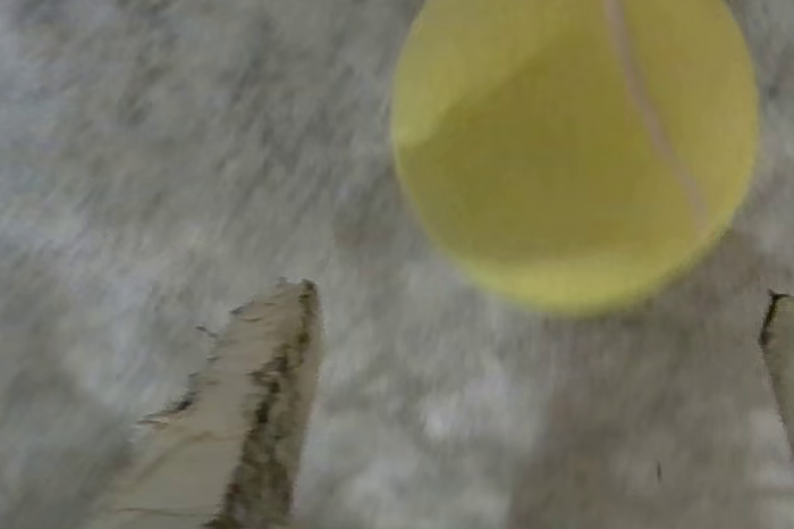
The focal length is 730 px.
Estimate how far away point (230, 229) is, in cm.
21.9
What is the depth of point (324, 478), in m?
0.30
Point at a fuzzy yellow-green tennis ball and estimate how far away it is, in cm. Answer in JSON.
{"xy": [627, 151], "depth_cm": 12.5}
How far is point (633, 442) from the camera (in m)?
0.25
